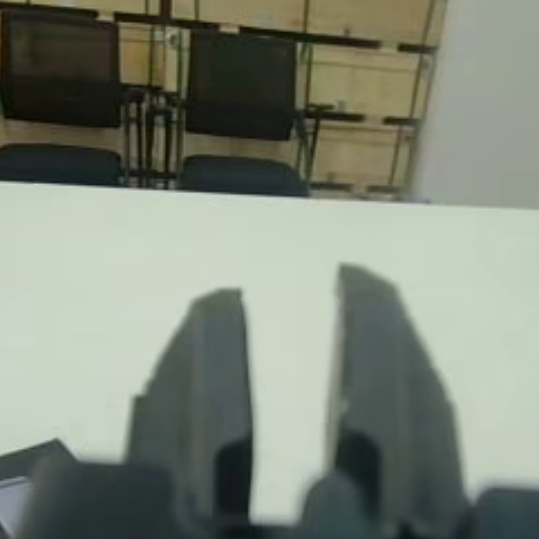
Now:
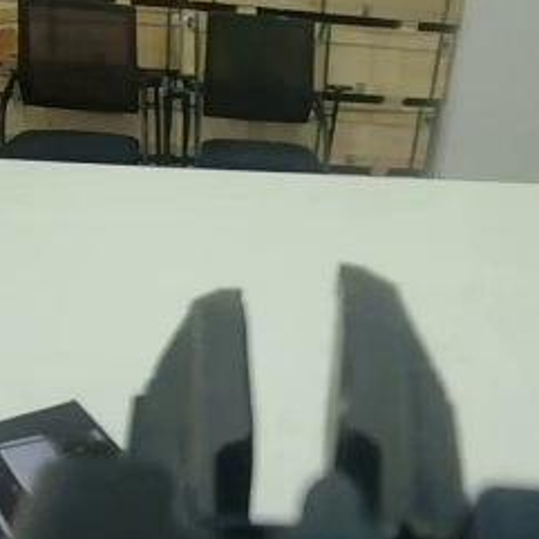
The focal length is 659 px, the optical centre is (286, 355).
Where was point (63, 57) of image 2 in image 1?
[45, 71]
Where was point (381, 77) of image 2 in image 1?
[361, 96]
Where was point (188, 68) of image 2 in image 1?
[171, 84]
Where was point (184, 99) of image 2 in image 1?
[166, 115]
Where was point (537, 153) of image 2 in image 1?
[515, 173]
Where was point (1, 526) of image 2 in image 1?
out of view
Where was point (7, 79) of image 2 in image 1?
out of view
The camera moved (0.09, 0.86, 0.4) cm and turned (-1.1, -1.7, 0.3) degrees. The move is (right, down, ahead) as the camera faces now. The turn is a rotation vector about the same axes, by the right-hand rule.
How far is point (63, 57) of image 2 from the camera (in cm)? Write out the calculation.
In image 1: (45, 71)
Lens distortion: small
With the camera's turn undone = (45, 71) rotated by (1.1, 1.7, -0.3) degrees = (64, 60)
Disparity in y = 60 - 57 = 3 px, too small to triangulate
Depth by eye ~ 218.3 cm
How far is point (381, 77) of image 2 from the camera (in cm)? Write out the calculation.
In image 1: (361, 96)
Lens distortion: small
With the camera's turn undone = (361, 96) rotated by (1.1, 1.7, -0.3) degrees = (380, 80)
Disparity in y = 80 - 77 = 3 px, too small to triangulate
Depth by eye ~ 263.3 cm
